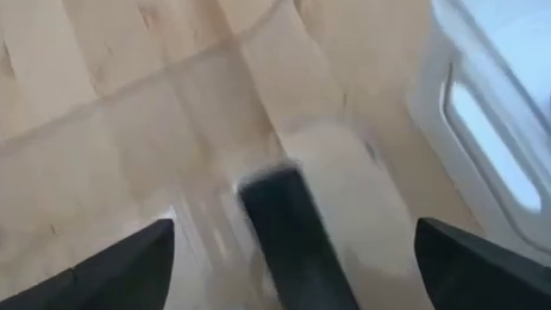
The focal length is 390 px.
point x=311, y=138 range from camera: 22 cm
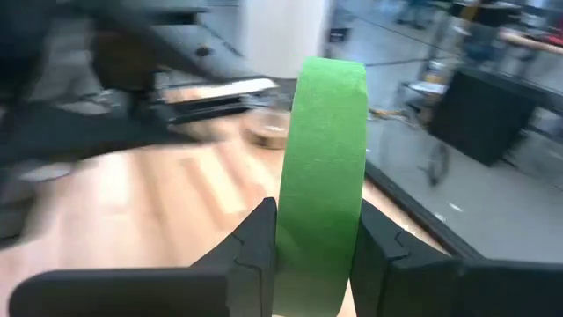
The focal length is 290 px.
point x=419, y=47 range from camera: 466 cm
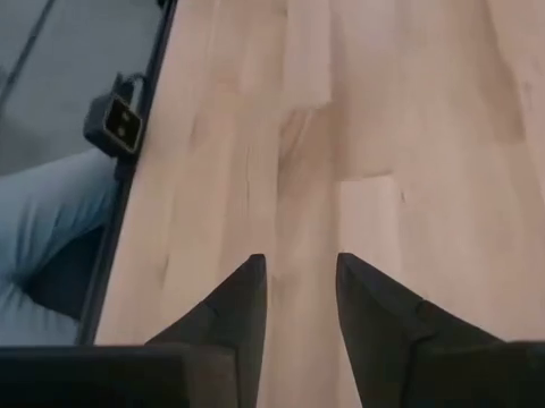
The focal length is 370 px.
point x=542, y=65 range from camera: 29 cm
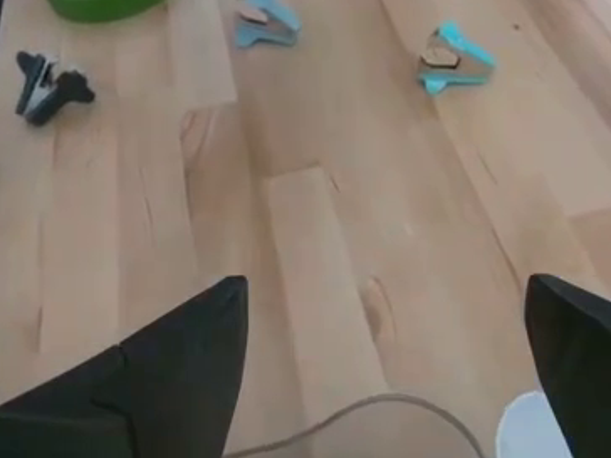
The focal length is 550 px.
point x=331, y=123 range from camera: 39 cm
